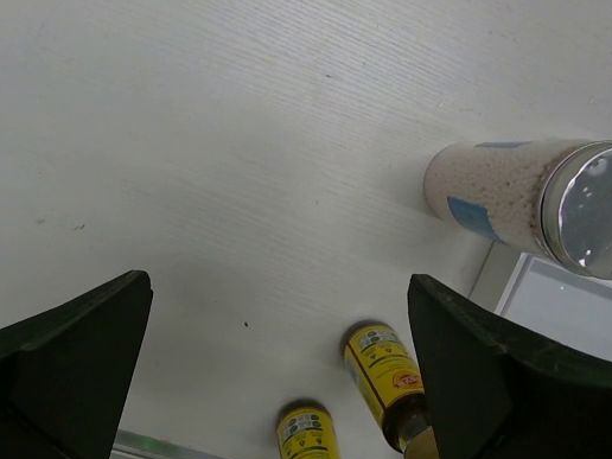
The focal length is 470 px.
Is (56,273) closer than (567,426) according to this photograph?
No

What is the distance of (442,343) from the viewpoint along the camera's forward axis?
0.115 meters

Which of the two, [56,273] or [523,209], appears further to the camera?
[56,273]

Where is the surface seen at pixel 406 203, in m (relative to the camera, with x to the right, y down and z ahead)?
(0.072, -0.019, 0.336)

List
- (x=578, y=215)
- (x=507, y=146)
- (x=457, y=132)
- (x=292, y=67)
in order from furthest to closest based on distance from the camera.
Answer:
1. (x=457, y=132)
2. (x=292, y=67)
3. (x=507, y=146)
4. (x=578, y=215)

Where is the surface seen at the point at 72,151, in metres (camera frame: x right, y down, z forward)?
(-0.155, -0.052, 0.304)

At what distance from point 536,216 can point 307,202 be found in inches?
6.27

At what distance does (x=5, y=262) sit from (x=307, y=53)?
0.250m

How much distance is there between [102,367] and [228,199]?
21.4cm

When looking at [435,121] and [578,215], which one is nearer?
[578,215]

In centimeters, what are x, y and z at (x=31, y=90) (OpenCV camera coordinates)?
(-17.8, -9.0, 29.4)

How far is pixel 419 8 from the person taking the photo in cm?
31.3

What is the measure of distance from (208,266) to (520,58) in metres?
0.262

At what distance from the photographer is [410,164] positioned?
1.087ft

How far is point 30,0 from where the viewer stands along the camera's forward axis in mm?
285

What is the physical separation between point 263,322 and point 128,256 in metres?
0.106

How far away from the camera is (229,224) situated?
324 millimetres

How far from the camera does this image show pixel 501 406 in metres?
0.082

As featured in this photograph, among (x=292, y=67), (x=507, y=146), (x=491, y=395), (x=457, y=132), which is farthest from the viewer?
(x=457, y=132)

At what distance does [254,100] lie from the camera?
31.1 cm

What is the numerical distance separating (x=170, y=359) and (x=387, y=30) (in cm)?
27.7

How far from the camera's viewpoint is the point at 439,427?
4.69 inches

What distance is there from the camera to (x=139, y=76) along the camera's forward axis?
0.984ft
